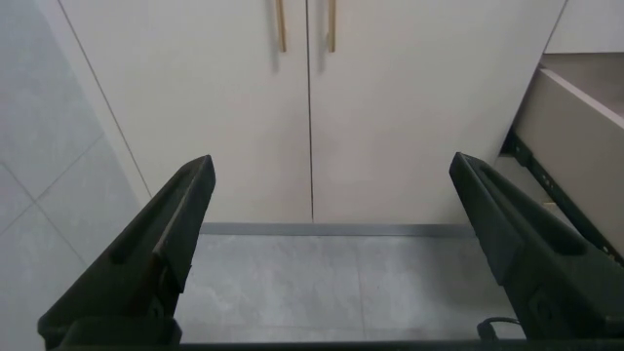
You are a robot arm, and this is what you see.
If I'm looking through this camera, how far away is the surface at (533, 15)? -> Around 51.7 centimetres.
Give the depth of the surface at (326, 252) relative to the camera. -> It's about 93.5 centimetres away.
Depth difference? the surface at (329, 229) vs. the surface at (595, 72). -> By about 29.9 centimetres.
